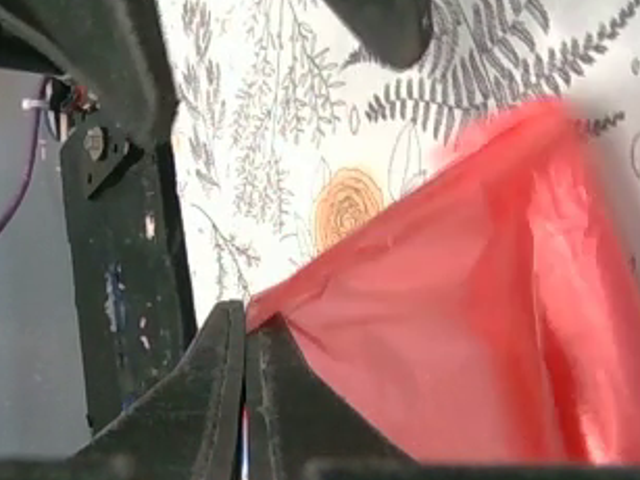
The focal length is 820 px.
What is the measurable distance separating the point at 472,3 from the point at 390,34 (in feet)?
0.20

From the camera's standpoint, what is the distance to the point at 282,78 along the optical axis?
0.31 meters

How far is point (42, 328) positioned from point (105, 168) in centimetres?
15.7

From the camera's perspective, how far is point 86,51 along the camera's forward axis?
0.15m

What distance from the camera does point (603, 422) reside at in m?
0.19

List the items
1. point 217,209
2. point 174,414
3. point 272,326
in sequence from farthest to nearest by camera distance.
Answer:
point 217,209 > point 272,326 > point 174,414

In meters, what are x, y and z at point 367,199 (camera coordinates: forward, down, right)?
(0.271, -0.014, 0.015)

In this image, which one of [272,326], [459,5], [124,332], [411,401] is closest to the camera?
[272,326]

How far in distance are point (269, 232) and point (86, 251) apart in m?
0.20

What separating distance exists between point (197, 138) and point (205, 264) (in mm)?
57

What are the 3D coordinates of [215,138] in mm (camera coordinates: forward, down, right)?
(354, -44, -46)

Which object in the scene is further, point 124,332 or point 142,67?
point 124,332

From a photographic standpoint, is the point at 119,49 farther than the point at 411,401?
No

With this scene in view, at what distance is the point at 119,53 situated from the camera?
13.9 centimetres

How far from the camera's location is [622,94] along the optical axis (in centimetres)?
19.7

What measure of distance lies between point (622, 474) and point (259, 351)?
0.09 m

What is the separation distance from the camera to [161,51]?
0.14 meters

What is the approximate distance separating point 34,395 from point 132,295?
7.00 inches

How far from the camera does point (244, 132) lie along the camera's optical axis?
334mm

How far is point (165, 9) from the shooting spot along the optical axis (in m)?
0.40

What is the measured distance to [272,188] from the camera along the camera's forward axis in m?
0.32

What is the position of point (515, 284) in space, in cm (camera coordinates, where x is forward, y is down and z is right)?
(20.0, 1.1, 4.6)
